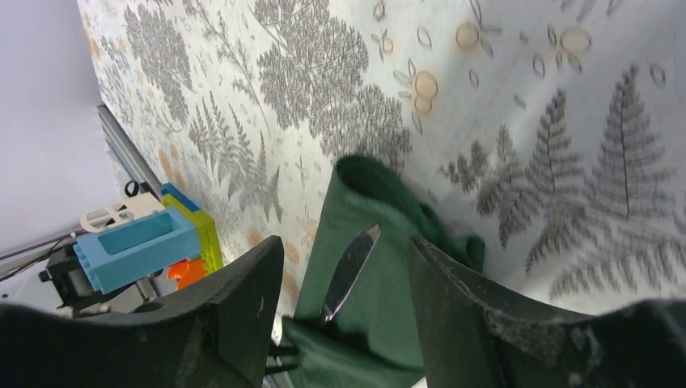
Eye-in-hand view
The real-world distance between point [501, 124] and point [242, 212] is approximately 0.248 m.
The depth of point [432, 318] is 0.103 m.
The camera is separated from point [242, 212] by 0.317 m.
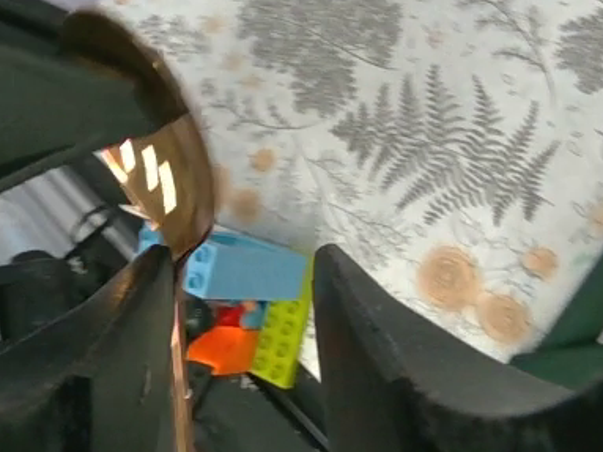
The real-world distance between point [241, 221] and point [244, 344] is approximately 0.098 m.
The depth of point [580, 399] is 0.040 m.
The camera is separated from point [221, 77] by 0.568 m.
